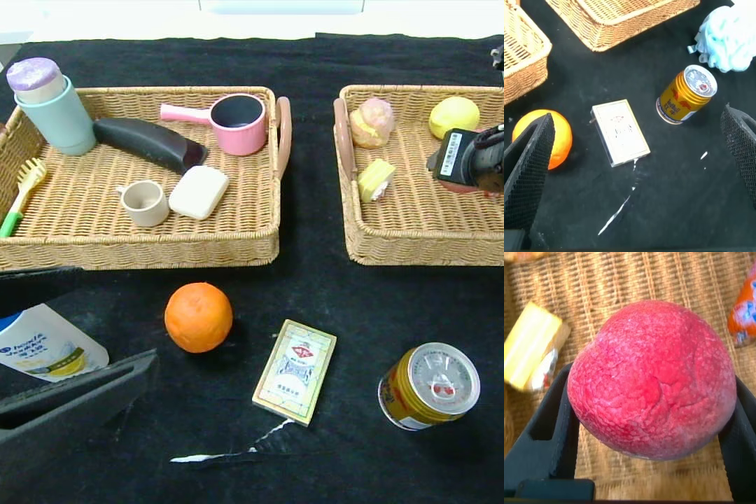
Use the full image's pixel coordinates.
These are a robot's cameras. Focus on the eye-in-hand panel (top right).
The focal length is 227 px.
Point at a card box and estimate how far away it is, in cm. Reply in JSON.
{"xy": [620, 131], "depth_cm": 34.7}
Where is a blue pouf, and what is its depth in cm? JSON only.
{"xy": [732, 38], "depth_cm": 44.5}
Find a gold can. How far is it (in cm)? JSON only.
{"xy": [686, 94], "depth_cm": 34.6}
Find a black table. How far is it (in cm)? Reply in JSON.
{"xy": [693, 189], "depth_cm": 36.2}
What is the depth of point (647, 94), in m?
0.417
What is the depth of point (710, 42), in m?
0.459
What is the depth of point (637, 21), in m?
0.434
